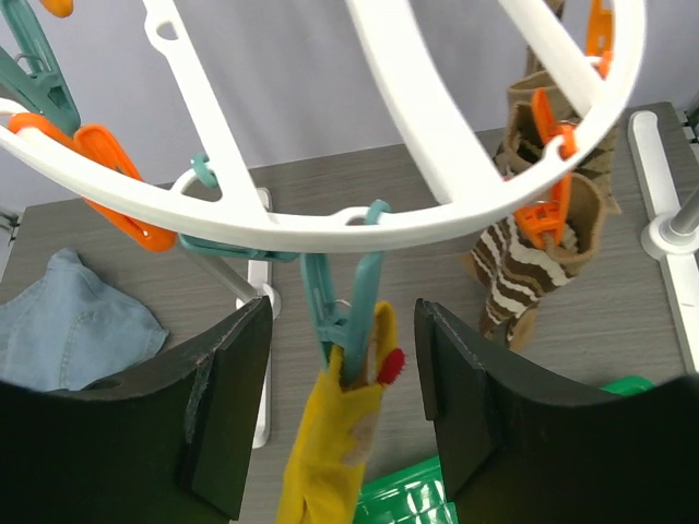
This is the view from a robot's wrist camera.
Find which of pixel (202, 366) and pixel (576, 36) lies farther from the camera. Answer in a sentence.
Comparing how far pixel (202, 366) and pixel (576, 36) are from the camera, the farther is pixel (576, 36).
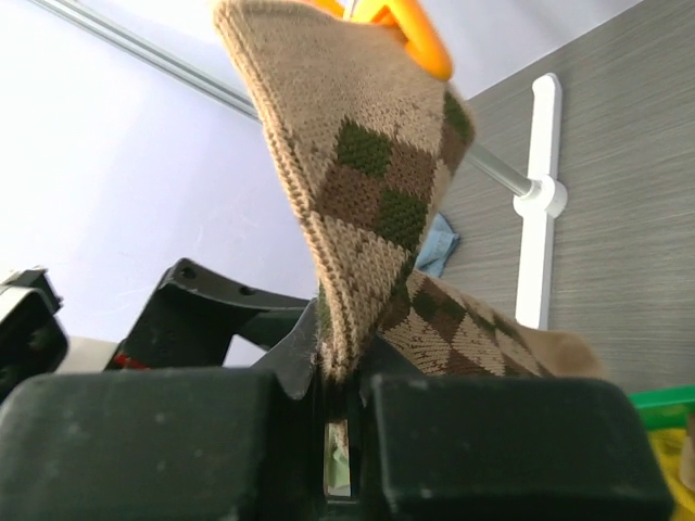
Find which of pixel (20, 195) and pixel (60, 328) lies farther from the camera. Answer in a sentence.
Comparing how far pixel (20, 195) and pixel (60, 328) are from the camera, the farther is pixel (20, 195).
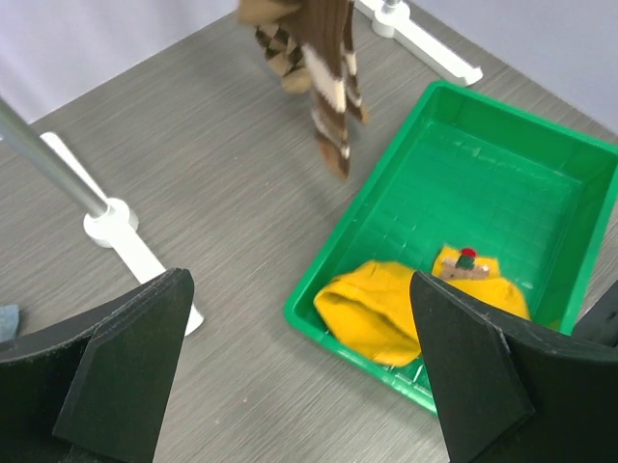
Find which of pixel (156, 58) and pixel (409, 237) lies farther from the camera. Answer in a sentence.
Comparing how far pixel (156, 58) and pixel (409, 237) are from the camera, the farther is pixel (156, 58).
